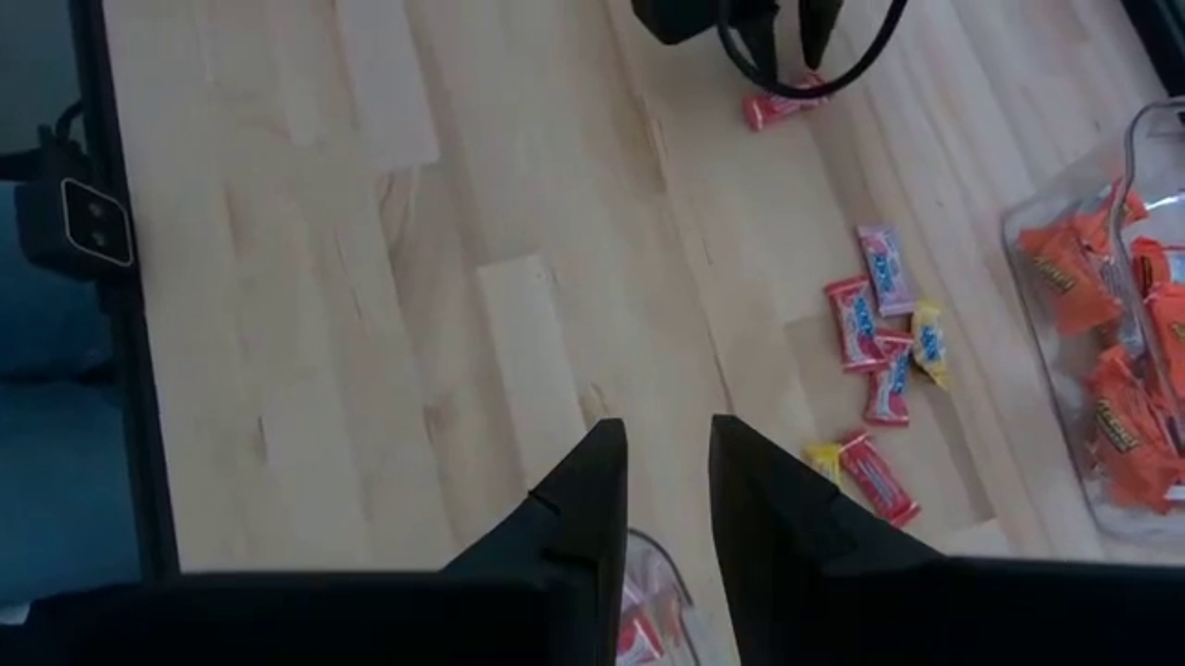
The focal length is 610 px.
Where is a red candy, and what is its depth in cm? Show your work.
Location: (861, 461)
Edges: (847, 438), (906, 521)
Size in the image = √((906 − 847)² + (521 − 438)²) = 102 px
True size ≈ 6.0 cm
Depth = focal length × true size ÷ size in the image = 610 × 6.0 ÷ 102 = 35.9 cm
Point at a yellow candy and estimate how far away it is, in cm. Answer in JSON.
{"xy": [928, 333], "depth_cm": 37.9}
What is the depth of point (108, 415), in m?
0.544
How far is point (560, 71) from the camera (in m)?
0.415
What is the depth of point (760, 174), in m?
0.408
